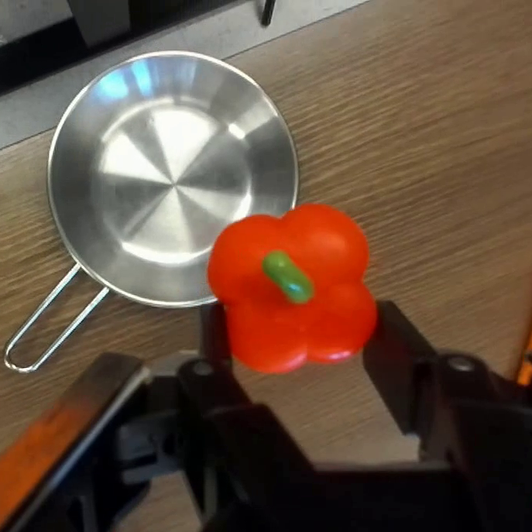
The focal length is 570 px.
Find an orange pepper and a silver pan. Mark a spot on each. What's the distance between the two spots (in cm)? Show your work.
Orange pepper: pixel (290, 260), depth ≈ 14.0 cm
Silver pan: pixel (173, 163), depth ≈ 32.4 cm
Offset in the image plane ≈ 7.3 cm
Depth offset = 32.4 - 14.0 = 18.4 cm
Distance = √(offset in the image plane² + depth offset²) = √(7.3² + 18.4²) = 19.8 cm
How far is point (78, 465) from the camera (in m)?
0.095
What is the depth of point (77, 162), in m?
0.311
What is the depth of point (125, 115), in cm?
31.5
